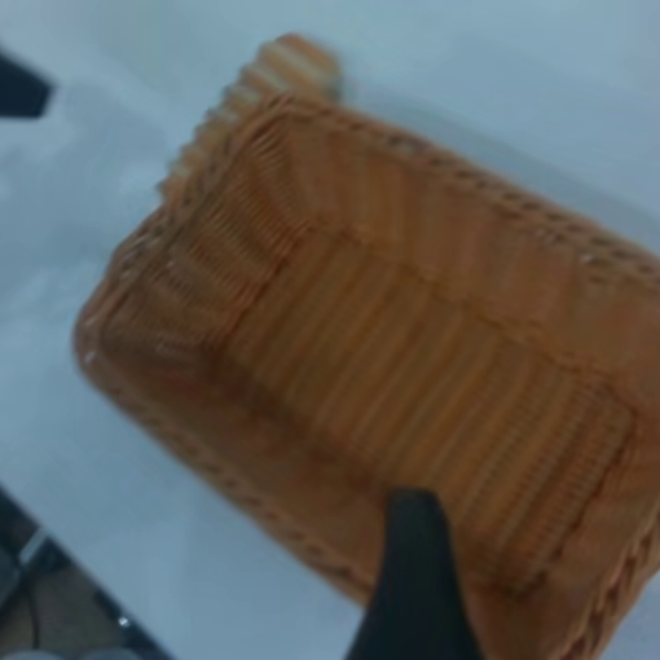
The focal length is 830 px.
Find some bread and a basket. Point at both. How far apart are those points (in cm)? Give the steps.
Bread: pixel (268, 77), depth ≈ 52.3 cm
Basket: pixel (406, 358), depth ≈ 47.2 cm
Offset in the image plane ≈ 19.1 cm
Depth offset = 52.3 - 47.2 = 5.1 cm
Total distance = √(offset in the image plane² + depth offset²) = √(19.1² + 5.1²) = 19.8 cm
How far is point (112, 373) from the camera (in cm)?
41.8
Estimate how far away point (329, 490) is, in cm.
43.6
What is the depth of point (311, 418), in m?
0.473
